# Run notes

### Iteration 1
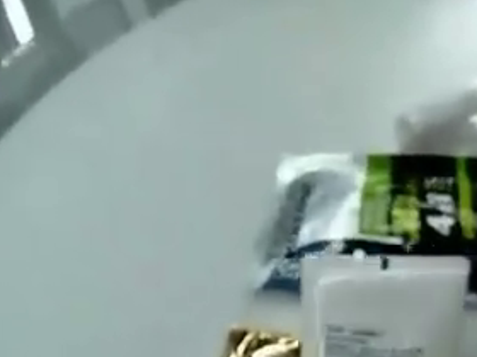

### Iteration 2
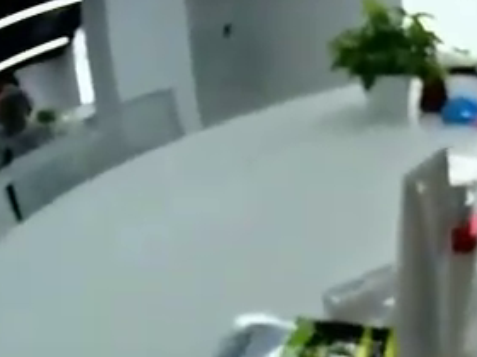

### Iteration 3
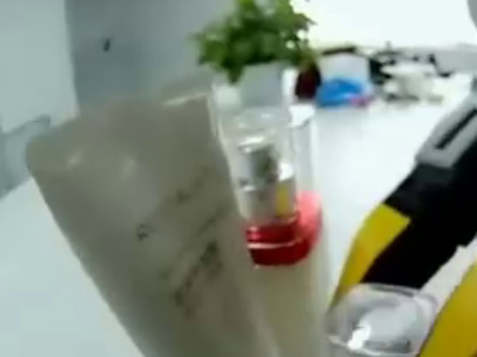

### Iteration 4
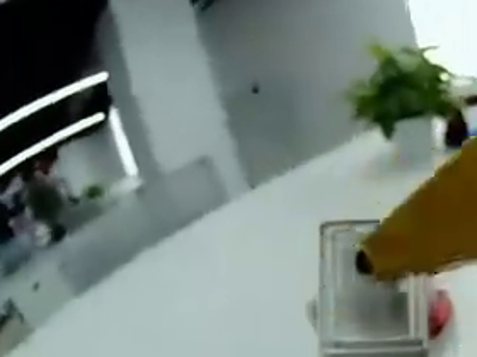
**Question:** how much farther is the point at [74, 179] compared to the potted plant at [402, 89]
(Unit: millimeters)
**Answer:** Roughly 3683 millimeters

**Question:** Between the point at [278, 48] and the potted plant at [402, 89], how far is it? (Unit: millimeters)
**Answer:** Roughly 2270 millimeters

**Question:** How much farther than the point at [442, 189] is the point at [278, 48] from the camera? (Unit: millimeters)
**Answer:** Roughly 2978 millimeters

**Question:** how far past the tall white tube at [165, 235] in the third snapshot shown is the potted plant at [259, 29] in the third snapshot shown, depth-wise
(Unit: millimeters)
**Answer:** Roughly 859 millimeters

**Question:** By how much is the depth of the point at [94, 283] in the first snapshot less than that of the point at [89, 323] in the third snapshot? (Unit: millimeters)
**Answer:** 42 millimeters

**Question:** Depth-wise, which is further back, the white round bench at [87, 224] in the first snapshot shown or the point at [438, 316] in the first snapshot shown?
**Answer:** The white round bench at [87, 224] in the first snapshot shown

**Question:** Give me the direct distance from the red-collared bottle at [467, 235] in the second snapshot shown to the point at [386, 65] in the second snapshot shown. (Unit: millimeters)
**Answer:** Roughly 882 millimeters

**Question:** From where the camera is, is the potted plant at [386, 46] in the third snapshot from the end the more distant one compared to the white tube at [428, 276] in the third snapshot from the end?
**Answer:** Yes

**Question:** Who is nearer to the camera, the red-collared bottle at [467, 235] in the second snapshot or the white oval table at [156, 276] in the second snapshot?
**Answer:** The red-collared bottle

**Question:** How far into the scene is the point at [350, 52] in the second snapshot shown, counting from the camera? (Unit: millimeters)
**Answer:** Roughly 1023 millimeters

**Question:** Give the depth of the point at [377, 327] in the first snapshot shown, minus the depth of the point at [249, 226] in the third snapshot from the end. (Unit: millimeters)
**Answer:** -422 millimeters

